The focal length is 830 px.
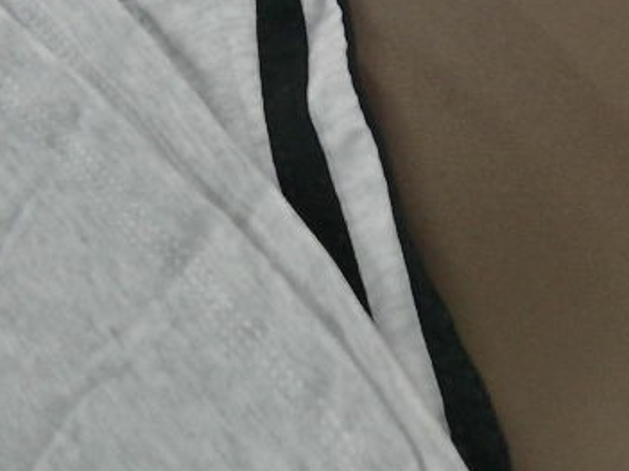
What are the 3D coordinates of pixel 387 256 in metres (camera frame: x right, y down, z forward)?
(0.018, 0.005, 0.197)

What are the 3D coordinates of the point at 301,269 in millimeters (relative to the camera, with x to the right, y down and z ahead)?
(-3, 8, 197)

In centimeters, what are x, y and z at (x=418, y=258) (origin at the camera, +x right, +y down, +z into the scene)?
(2.5, 0.6, 19.8)

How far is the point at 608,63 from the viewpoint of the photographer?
0.191 metres

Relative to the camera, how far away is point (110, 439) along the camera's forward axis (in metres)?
0.202

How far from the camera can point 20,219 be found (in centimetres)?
20.7

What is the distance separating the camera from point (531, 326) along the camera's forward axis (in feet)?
0.640

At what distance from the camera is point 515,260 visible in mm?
195

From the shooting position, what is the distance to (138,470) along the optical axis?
0.199 meters

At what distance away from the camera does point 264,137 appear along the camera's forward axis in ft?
0.666

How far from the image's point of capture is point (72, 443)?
20.3cm

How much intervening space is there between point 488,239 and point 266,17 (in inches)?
3.04

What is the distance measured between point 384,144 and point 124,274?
0.070 m

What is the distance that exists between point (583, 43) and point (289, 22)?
0.233 feet

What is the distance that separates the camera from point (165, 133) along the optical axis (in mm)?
203

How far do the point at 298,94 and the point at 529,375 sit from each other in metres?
0.087

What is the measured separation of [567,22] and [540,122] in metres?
0.025

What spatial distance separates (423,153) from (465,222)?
1.9 centimetres
